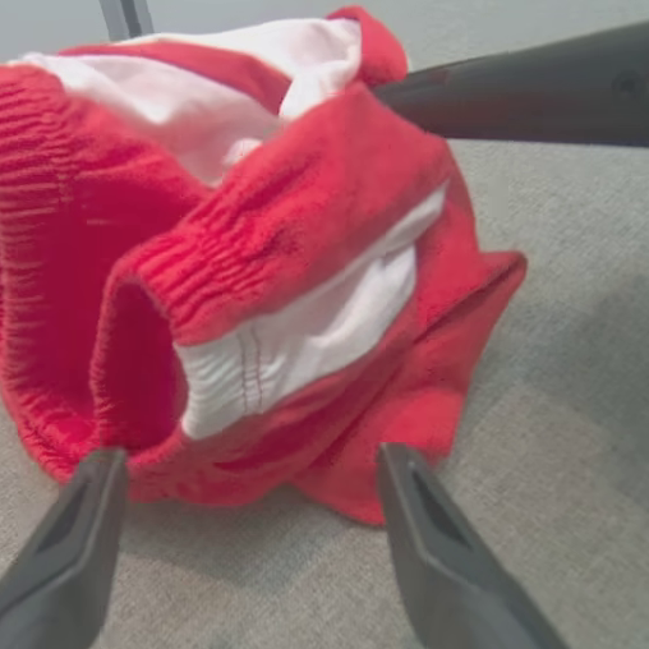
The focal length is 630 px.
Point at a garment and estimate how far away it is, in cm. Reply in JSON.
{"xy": [225, 265], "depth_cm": 11.1}
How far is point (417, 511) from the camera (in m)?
0.088
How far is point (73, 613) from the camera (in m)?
0.076
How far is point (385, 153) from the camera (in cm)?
13.1
